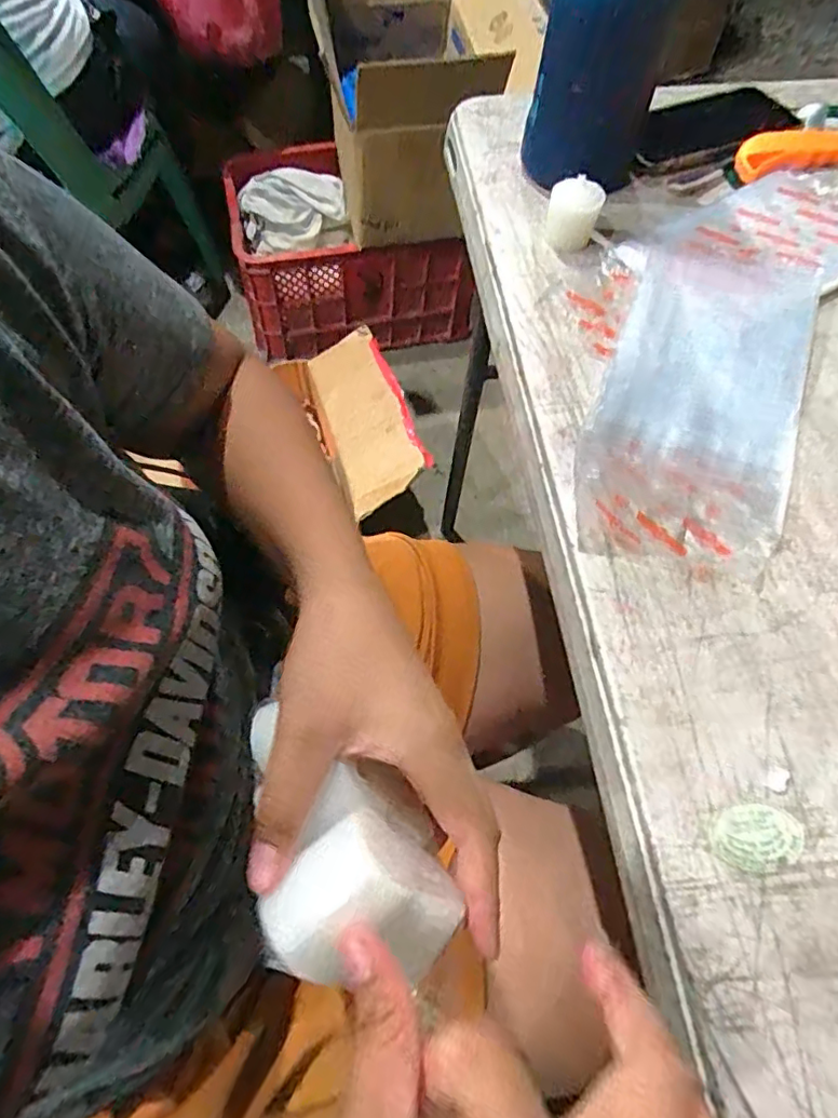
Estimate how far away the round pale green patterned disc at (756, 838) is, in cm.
26.9
